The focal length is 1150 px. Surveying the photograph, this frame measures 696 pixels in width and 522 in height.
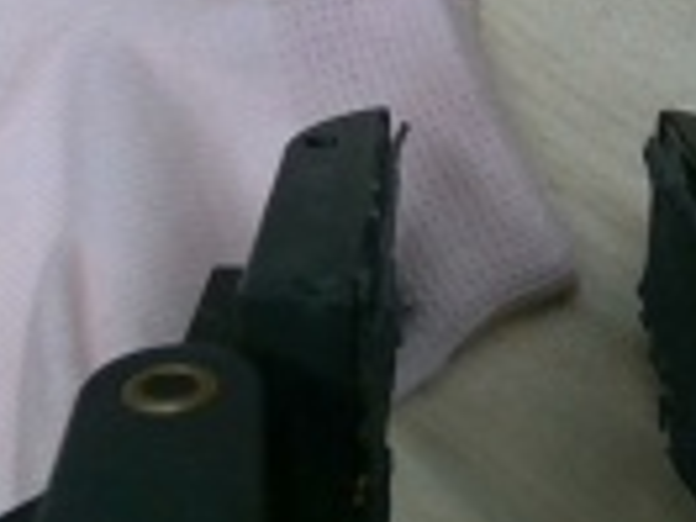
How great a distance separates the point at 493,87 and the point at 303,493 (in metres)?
0.058

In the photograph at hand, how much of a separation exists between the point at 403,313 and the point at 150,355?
4.5 centimetres

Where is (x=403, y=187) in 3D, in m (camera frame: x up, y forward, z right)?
(0.007, 0.107, 0.005)

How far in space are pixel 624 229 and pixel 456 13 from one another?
0.029 m

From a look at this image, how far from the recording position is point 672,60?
11.7 centimetres

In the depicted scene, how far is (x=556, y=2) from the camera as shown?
0.121m

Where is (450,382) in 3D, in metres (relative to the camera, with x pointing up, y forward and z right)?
(-0.012, 0.113, 0.010)

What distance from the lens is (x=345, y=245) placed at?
0.076 metres

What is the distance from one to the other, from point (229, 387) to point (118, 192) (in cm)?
4.2

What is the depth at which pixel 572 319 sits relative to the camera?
113 mm

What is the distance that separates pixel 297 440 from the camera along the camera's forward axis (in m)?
0.074

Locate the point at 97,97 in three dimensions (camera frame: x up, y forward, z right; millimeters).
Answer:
(18, 124, -27)

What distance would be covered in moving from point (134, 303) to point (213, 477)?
0.130 ft

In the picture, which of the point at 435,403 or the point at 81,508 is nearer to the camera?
the point at 81,508

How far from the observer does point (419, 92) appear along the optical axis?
11.6 cm

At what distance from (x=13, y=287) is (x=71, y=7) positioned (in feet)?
0.106

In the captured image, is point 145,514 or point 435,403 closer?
point 145,514

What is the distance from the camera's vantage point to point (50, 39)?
0.130 meters

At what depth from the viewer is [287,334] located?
72mm

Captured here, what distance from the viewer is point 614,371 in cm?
11.1
